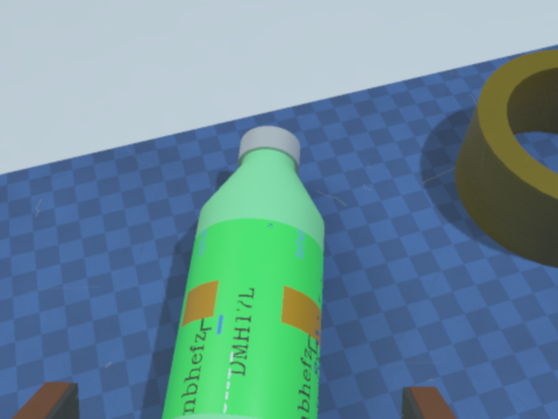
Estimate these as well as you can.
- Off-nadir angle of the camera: 35 deg
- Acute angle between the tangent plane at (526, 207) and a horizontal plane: 90 deg
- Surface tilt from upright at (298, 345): 45 deg
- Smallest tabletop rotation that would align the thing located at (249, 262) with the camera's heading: 5 deg
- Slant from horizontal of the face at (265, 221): 9 deg
